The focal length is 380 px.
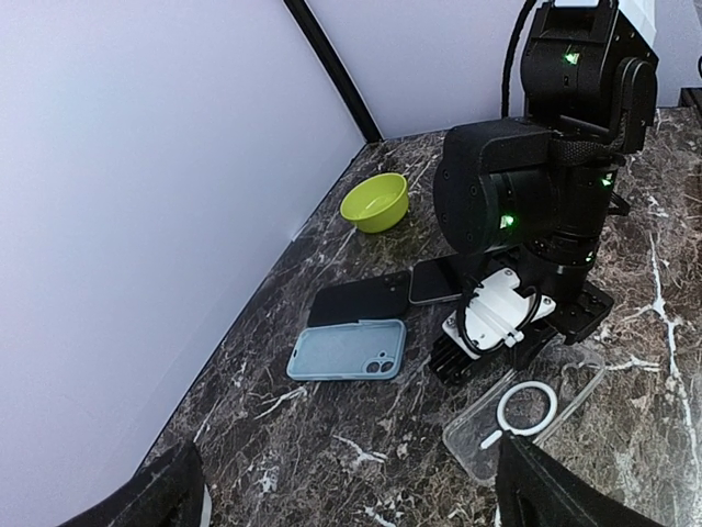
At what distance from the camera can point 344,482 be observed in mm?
327

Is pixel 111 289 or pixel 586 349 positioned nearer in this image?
pixel 586 349

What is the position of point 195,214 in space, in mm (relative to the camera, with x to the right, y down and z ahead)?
(-244, -83, 592)

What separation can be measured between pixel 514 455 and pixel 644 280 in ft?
1.142

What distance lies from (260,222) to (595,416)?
2.004ft

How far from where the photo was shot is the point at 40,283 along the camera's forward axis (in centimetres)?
40.5

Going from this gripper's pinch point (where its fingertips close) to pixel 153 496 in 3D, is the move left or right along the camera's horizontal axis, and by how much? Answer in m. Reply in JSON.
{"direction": "left", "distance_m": 0.044}

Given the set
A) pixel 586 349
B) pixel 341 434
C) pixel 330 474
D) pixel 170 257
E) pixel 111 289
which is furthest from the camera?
pixel 170 257

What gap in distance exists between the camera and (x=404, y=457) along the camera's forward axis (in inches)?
12.62

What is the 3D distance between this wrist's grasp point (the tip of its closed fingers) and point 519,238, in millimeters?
150

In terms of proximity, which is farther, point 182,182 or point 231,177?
point 231,177

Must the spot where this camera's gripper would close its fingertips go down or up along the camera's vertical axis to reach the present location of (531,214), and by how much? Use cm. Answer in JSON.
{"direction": "up", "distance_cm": 8.0}

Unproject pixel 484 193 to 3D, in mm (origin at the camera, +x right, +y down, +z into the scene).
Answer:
(69, -34, 172)

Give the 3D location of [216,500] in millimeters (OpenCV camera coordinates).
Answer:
(-151, 282, 374)

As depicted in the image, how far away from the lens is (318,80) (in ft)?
2.602

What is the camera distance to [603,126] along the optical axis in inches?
6.36

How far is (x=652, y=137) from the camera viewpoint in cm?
41.4

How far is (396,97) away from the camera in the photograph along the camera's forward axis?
81.8cm

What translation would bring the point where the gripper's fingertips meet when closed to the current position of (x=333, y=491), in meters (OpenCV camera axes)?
(-0.010, 0.169, 0.233)

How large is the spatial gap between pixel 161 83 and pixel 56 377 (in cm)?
48.6

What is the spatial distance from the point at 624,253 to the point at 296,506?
443 mm

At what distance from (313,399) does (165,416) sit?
30.1 cm

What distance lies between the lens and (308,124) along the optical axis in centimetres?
77.6

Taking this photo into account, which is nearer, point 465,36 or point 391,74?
point 465,36

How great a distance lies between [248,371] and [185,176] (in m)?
0.329

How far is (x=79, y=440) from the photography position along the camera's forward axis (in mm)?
432

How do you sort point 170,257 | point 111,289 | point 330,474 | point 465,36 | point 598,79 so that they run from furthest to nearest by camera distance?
point 465,36 → point 170,257 → point 111,289 → point 330,474 → point 598,79
